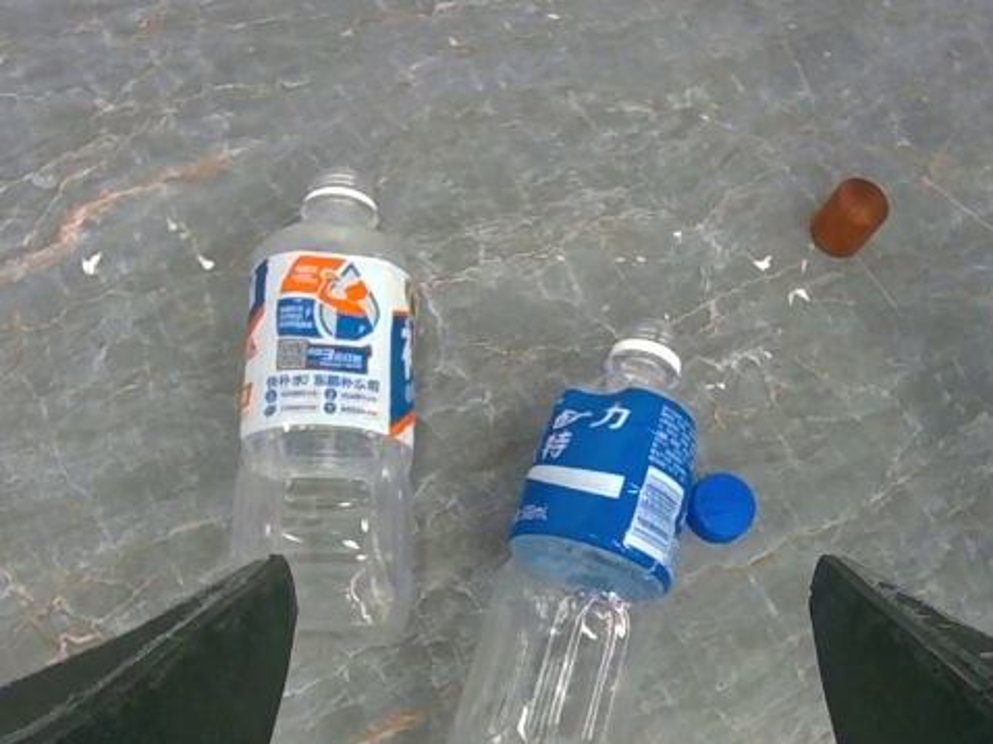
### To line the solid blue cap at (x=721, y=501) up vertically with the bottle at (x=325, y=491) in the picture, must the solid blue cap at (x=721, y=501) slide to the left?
yes

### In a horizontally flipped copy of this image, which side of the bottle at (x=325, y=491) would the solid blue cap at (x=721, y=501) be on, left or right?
left

